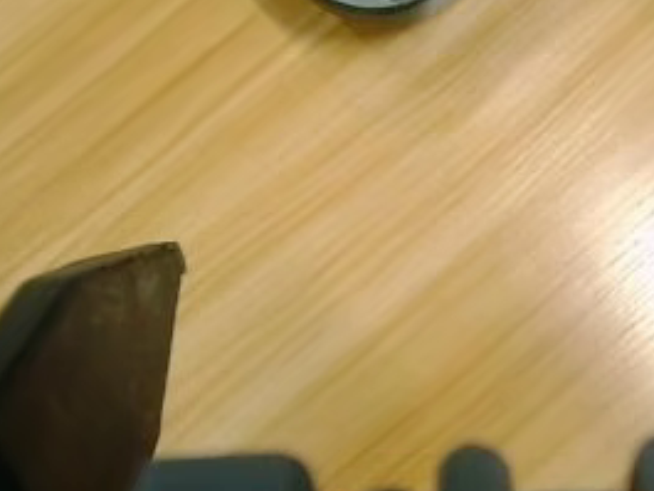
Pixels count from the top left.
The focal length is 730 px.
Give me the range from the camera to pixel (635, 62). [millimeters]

The camera is 259 mm from pixel (635, 62).

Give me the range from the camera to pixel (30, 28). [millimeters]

The camera is 280 mm from pixel (30, 28).

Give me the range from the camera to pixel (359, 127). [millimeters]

The camera is 266 mm from pixel (359, 127).

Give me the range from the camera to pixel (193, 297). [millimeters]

The camera is 263 mm from pixel (193, 297).

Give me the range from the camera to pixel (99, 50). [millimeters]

The camera is 277 mm from pixel (99, 50).

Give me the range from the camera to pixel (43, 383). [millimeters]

The camera is 89 mm from pixel (43, 383).

